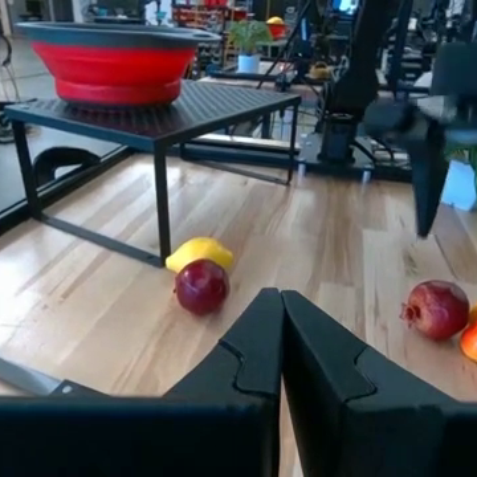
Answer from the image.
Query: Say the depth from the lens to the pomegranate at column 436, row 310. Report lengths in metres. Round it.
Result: Around 0.35 metres.
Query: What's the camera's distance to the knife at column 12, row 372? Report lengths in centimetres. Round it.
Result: Depth: 31 centimetres.
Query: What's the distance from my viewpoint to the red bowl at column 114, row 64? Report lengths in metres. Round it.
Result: 0.42 metres from the camera.
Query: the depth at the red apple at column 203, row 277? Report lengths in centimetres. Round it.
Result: It's about 37 centimetres away.
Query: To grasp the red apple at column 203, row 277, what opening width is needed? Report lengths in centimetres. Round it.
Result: roughly 5 centimetres
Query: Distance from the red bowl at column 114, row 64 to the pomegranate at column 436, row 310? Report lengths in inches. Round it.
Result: I get 15 inches.
